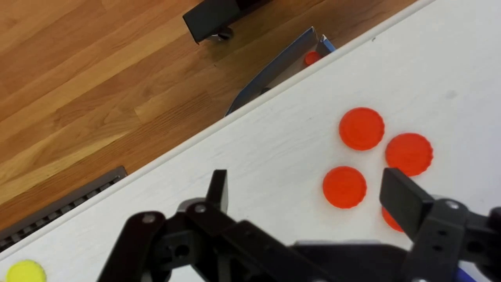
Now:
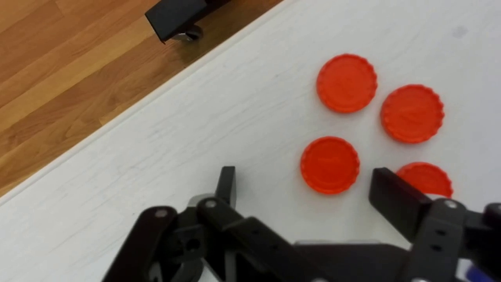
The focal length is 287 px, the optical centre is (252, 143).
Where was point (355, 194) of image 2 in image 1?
[363, 209]
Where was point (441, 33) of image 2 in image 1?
[437, 95]
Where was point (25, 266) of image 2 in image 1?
hidden
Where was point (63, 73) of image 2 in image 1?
[104, 64]
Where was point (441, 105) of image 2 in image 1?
[431, 149]
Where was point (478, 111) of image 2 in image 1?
[460, 155]
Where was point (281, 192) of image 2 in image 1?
[306, 204]
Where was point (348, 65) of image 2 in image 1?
[364, 115]
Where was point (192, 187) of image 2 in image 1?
[242, 195]
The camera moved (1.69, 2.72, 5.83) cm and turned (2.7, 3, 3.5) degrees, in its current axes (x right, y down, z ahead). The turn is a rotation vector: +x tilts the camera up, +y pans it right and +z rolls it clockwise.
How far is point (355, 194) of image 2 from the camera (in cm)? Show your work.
Match in image 1: (363, 209)
Lens distortion: small
Without the rotation = (363, 209) rotated by (-2.7, -3, -3.5) degrees = (351, 216)
Parallax in y = 216 - 194 = 22 px
Pixels from centre = 216 - 143 = 73 px
Depth = (focal length · move down - pixels from centre · move ahead) / parallax = (287 · 2.72 - 73 · 5.83) / 22 = (780.64 - 425.59) / 22 = 355.05 / 22 = 16.1 cm
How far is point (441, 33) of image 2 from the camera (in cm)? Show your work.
Match in image 1: (437, 95)
Lens distortion: small
Without the rotation = (437, 95) rotated by (-2.7, -3, -3.5) degrees = (412, 100)
Parallax in y = 100 - 33 = 67 px
Pixels from centre = 100 - 143 = -43 px
Depth = (focal length · move down - pixels from centre · move ahead) / parallax = (287 · 2.72 - (-43) · 5.83) / 67 = (780.64 - (-250.69)) / 67 = 1031.33 / 67 = 15.4 cm
